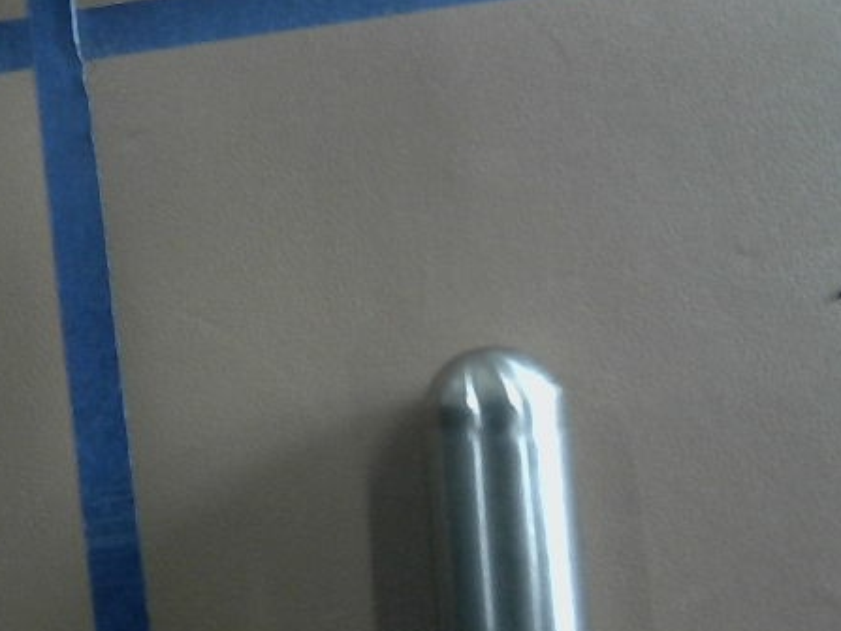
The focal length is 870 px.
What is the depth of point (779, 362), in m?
0.158
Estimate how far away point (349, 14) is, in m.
0.165
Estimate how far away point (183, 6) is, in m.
0.165
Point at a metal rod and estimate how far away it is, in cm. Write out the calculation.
Position in the image: (505, 507)
Endpoints: (439, 535), (572, 523)
Apparent size = √((572 - 439)² + (535 - 523)²) = 134 px
Real size ≈ 2.3 cm
Depth = focal length · real size / apparent size = 870 · 2.3 / 134 = 14.9 cm
